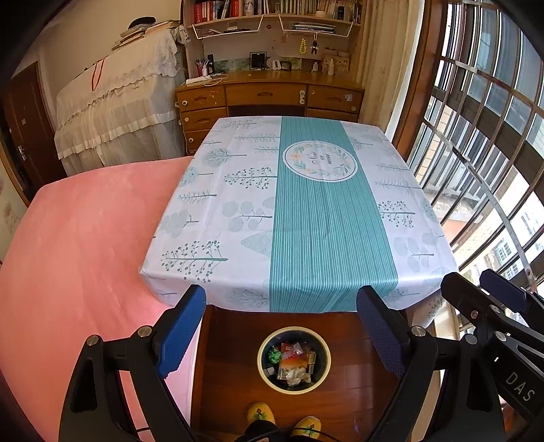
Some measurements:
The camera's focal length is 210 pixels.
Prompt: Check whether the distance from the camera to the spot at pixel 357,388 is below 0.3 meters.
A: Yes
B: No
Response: B

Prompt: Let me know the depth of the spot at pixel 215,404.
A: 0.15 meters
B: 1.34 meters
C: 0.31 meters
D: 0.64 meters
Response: D

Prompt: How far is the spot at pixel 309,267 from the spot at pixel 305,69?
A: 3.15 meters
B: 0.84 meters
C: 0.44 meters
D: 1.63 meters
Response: D

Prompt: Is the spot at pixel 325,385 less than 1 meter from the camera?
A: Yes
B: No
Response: A

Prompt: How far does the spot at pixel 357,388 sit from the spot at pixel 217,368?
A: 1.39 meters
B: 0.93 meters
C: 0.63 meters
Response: C

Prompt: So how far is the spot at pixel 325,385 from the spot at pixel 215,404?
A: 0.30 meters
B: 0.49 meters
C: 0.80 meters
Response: B

